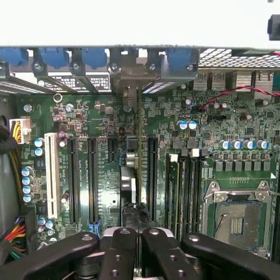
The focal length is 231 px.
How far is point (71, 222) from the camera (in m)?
0.243
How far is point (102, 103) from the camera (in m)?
0.232
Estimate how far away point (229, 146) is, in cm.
23.4
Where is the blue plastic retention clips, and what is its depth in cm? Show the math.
Pixel: (54, 56)
Endpoints: (42, 58), (68, 58)
Span in the image = 68 - 42 = 26 px
Real span ≈ 1.2 cm
Depth = focal length × real span / span in the image = 231 × 1.2 / 26 = 10.7 cm
